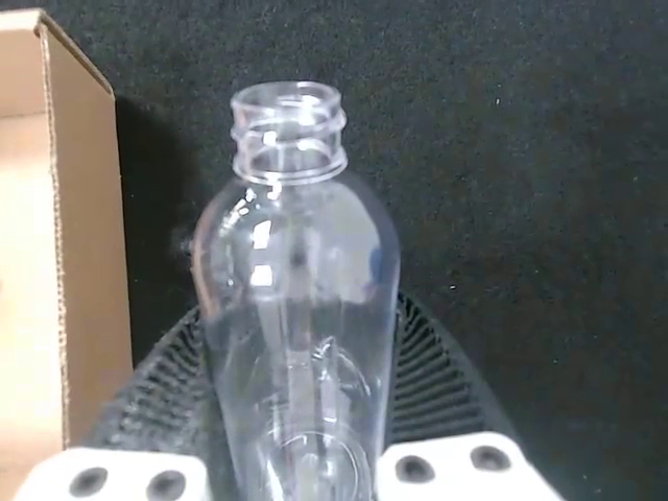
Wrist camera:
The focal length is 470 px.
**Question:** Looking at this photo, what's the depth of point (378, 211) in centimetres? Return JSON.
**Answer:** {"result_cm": 18.3}

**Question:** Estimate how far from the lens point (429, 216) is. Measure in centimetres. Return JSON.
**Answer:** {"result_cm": 18.6}

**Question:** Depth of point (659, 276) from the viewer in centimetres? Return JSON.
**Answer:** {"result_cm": 17.8}

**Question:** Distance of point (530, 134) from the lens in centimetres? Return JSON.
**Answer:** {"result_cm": 19.1}

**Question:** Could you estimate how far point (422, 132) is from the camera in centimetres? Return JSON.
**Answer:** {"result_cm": 19.2}

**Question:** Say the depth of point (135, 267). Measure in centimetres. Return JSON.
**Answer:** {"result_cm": 18.5}

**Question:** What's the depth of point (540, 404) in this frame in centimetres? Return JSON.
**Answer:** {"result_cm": 17.3}

